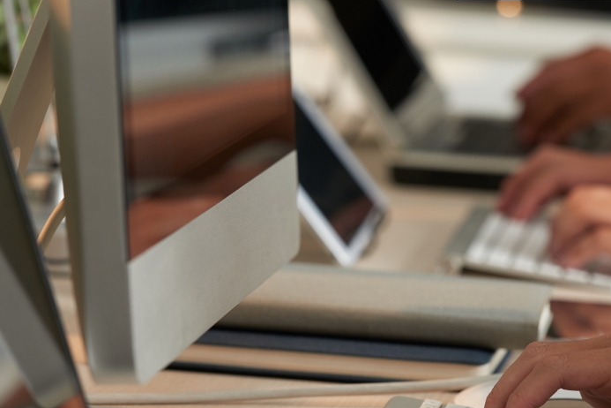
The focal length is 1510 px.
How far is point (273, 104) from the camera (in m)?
0.893
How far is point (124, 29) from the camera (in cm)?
73.0
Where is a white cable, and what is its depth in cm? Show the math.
Location: (284, 392)
Endpoints: (90, 403), (495, 378)
Size in the image = sqrt((495 - 90)^2 + (403 - 378)^2) = 406 px
Real size ≈ 24.3 cm
Depth = focal length * real size / size in the image = 1510 * 24.3 / 406 = 90.4 cm
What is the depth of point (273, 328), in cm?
98.1
